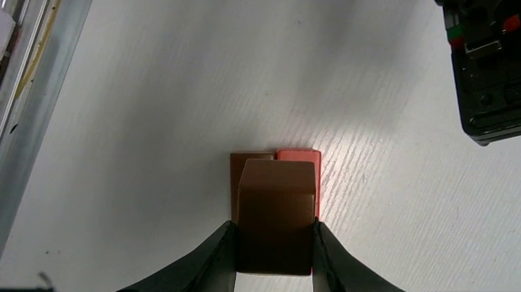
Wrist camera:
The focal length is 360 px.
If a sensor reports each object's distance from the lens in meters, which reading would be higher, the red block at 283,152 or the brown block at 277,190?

the red block

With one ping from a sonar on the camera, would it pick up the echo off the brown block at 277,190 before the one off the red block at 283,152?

yes

